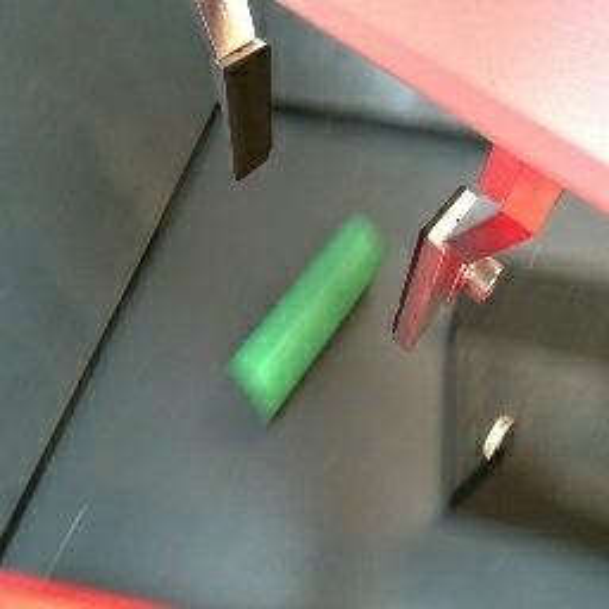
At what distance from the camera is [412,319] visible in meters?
0.13

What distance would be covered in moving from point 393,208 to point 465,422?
12.9 cm

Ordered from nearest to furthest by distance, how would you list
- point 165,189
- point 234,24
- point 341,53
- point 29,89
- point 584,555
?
point 234,24
point 584,555
point 29,89
point 165,189
point 341,53

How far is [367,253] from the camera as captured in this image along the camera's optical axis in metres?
0.22

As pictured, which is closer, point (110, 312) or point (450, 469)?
point (450, 469)

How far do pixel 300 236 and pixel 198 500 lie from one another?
0.478 ft

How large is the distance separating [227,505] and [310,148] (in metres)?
0.22

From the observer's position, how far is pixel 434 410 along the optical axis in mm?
208

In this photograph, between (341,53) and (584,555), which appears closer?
(584,555)

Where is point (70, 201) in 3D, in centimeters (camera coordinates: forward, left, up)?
(22.4, 13.8, 4.8)

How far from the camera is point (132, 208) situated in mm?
252

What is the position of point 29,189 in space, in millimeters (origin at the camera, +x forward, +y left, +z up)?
(209, 152, 50)

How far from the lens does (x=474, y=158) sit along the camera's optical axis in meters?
0.30

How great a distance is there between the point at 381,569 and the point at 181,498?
0.10 m

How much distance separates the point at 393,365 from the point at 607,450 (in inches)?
4.34

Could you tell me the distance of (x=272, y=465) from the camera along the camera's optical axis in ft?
0.65

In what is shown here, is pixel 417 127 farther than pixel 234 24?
Yes

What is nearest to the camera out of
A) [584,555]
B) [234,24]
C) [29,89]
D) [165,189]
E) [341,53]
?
[234,24]

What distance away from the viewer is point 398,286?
245 mm

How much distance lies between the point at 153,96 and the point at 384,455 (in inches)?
9.81

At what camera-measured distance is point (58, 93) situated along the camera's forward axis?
229mm

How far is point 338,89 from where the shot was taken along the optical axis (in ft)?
1.02

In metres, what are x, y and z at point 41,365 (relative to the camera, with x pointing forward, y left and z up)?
(0.201, 0.139, -0.024)
